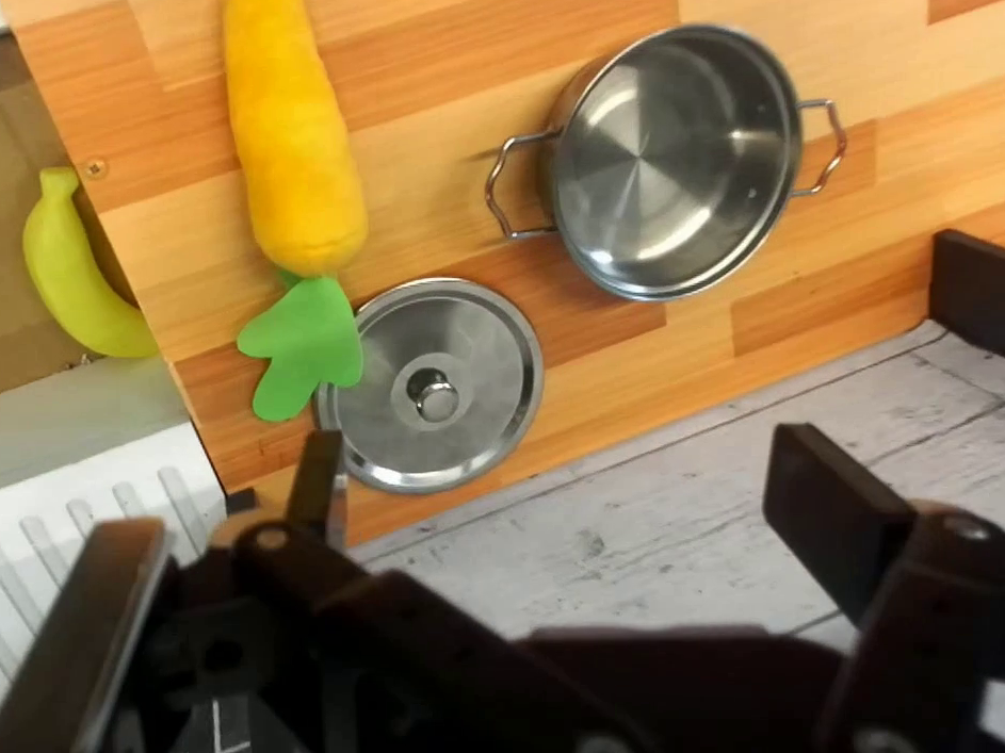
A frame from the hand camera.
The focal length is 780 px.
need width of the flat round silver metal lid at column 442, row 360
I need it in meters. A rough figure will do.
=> Roughly 0.08 meters.
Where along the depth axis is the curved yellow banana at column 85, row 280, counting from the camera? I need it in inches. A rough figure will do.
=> Roughly 14 inches.
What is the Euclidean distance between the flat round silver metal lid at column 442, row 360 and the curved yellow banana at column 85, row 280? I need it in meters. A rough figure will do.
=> Roughly 0.17 meters.
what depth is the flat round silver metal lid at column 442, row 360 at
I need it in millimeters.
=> Roughly 320 millimeters.
